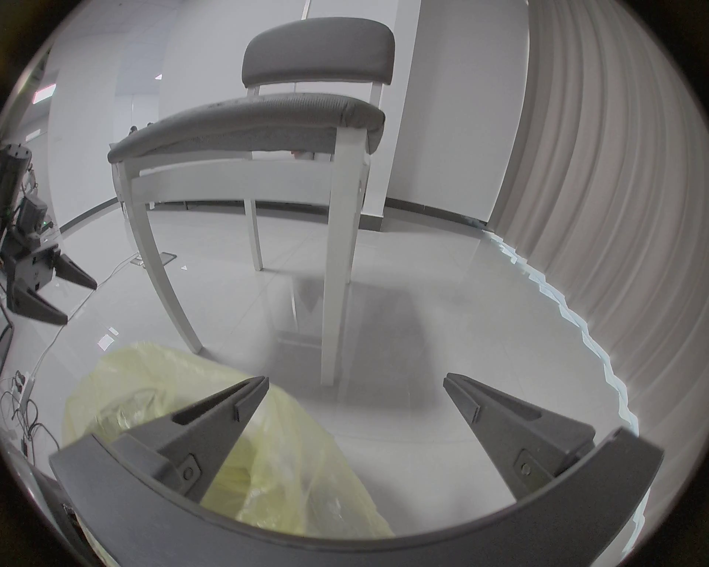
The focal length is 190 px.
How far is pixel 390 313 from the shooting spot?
573 millimetres

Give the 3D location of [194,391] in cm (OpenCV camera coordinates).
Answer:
(-33.7, 22.3, 29.5)

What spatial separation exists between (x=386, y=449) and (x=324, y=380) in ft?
0.582

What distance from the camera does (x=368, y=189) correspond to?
3.328ft

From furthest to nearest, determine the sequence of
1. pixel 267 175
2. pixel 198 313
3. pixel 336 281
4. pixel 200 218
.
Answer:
pixel 200 218 > pixel 198 313 > pixel 336 281 > pixel 267 175

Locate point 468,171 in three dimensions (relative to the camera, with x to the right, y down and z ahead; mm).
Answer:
(1022, -1009, 1406)

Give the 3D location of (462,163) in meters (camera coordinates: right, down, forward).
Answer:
(0.949, -1.063, 1.375)

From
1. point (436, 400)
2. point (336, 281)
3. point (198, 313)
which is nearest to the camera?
point (336, 281)

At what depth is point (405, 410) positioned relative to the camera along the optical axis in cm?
34.2

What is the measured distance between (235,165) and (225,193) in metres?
0.033

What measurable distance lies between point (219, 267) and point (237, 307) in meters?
0.265

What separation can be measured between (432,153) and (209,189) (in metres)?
1.781

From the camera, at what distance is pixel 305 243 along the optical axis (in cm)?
89.4

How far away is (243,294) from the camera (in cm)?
55.8

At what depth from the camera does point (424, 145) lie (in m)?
1.346

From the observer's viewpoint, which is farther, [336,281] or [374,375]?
[374,375]

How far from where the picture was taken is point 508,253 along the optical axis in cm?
128.6

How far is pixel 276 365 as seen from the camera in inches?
15.40

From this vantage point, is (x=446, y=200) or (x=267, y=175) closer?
(x=267, y=175)

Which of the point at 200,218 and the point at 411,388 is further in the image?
the point at 200,218

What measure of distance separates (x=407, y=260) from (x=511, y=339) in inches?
21.55

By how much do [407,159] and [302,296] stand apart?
5.010 ft

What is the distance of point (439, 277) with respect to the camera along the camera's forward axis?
0.795 metres
